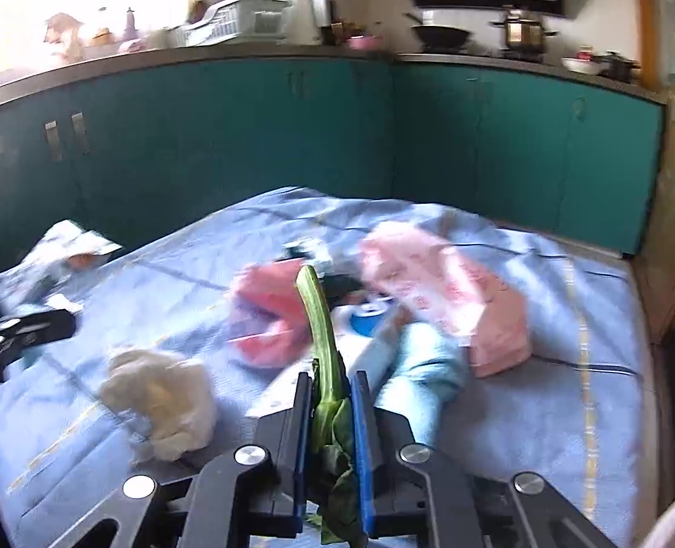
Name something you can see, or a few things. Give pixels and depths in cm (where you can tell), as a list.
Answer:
- green vegetable stalk (318, 321)
- crumpled white tissue (163, 393): 18.4 cm
- rolled light-blue cloth (423, 375): 19.9 cm

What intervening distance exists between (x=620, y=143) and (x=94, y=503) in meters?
1.805

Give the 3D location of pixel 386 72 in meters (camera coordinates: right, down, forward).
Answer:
(0.230, -0.938, 1.537)

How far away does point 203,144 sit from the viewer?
86.8 cm

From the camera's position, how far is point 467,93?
145.7cm

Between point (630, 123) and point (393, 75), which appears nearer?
point (630, 123)

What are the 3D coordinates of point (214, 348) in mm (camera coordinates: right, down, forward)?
(-94, 56, 268)

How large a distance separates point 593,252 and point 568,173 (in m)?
0.383

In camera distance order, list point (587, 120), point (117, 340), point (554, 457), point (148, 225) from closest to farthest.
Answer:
1. point (554, 457)
2. point (117, 340)
3. point (148, 225)
4. point (587, 120)

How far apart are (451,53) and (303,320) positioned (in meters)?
1.825

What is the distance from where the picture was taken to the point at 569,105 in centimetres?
122.6

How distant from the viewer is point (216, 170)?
93.2cm

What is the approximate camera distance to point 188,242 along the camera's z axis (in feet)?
1.456

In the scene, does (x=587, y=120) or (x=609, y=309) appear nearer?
(x=609, y=309)

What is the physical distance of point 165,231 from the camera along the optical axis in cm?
84.4

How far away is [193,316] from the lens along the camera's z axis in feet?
1.002

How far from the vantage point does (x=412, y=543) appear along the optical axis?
138 mm

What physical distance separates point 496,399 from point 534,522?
17.7 cm
